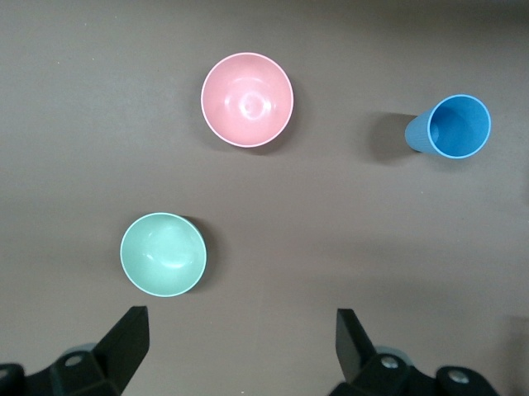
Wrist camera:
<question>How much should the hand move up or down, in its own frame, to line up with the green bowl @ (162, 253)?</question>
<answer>down: 7.8 cm</answer>
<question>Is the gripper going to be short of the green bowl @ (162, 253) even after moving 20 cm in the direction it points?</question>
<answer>yep</answer>
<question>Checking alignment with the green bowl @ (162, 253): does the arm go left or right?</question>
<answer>left</answer>
